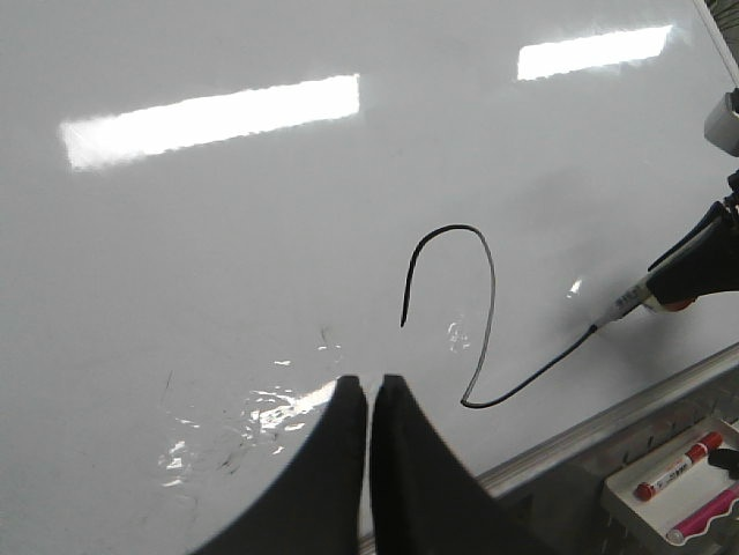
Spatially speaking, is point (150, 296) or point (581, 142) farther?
point (581, 142)

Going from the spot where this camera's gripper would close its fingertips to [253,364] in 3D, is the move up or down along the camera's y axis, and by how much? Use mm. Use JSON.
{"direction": "down", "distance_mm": 36}

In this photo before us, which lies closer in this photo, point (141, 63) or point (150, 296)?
point (150, 296)

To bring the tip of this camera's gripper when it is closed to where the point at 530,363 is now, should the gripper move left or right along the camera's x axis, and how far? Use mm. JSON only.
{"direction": "right", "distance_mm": 124}

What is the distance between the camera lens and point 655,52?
0.620m

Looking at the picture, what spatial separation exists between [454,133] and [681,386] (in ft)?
0.950

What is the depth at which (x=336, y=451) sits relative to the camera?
82 mm

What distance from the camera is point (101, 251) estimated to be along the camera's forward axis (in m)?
0.338

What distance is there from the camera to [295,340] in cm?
37.1

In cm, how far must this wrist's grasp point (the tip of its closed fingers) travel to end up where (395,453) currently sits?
3.4

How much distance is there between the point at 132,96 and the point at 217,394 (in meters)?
0.198

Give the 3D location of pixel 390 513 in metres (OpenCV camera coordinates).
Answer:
(0.003, 0.036, 0.080)

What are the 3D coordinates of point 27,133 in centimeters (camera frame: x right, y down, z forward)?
(-20.2, -7.1, 33.8)

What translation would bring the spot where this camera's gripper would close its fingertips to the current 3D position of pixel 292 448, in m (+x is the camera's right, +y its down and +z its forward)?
(-0.047, 0.086, 0.235)

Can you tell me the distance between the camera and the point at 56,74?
0.354 m

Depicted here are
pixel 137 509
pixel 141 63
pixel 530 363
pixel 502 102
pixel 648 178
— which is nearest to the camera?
pixel 137 509

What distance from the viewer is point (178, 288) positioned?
0.350 m

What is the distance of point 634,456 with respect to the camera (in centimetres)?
59.5

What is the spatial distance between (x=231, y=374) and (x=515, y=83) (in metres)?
0.359

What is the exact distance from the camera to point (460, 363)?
41.6 centimetres

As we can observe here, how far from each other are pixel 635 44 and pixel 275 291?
19.06 inches

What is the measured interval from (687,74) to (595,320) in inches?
13.28

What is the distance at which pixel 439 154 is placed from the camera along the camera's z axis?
46.3 centimetres

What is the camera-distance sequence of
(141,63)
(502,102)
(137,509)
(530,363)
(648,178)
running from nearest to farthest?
(137,509) < (141,63) < (530,363) < (502,102) < (648,178)

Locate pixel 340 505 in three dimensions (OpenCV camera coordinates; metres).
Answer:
(-0.004, 0.030, 0.069)

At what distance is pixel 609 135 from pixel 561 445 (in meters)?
0.299
